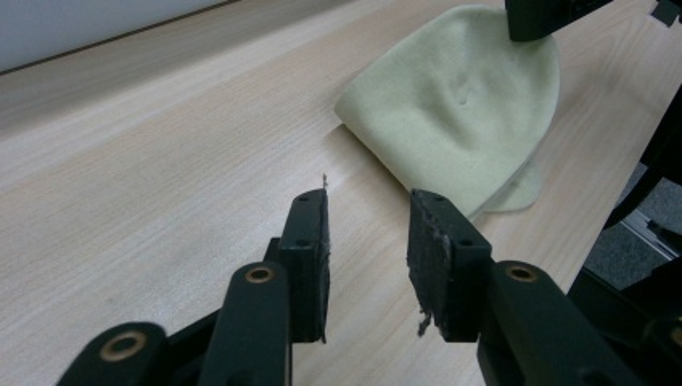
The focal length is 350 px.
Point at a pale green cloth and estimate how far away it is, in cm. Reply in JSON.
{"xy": [447, 105], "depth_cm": 15.9}
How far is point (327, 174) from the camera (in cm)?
16.6
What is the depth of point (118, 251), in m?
0.129
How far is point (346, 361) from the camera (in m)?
0.129
